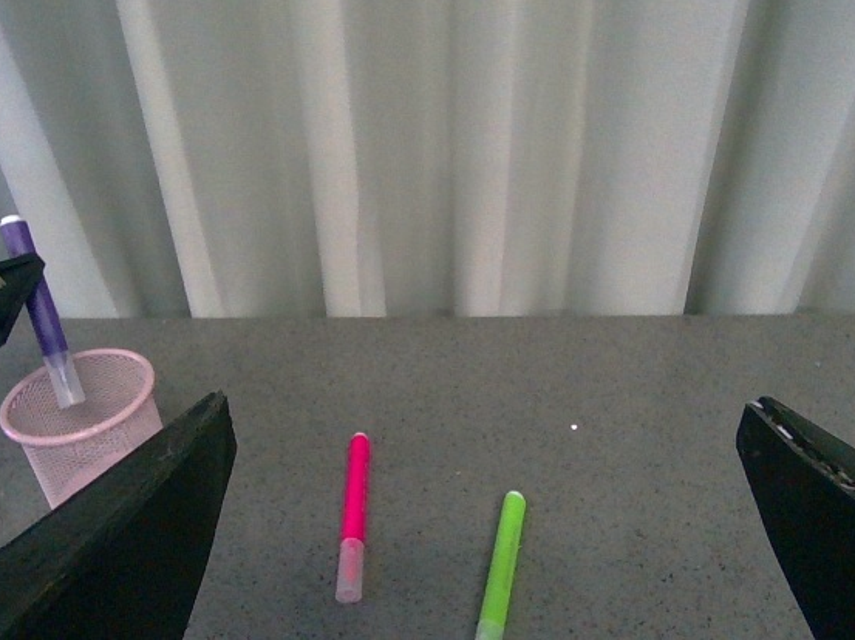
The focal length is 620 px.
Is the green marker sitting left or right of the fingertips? Right.
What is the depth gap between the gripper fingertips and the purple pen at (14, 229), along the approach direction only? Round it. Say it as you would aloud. Twenty-six centimetres.
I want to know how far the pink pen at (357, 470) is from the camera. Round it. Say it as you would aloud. Forty-four centimetres.
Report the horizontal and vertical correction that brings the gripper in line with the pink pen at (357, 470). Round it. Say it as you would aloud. Left: six centimetres / down: twenty-seven centimetres.
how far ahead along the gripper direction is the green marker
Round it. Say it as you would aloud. Twenty centimetres.
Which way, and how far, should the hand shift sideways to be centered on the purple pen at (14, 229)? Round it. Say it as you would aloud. Left: twenty-six centimetres.
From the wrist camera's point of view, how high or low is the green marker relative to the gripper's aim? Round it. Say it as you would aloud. Down: twenty-seven centimetres.
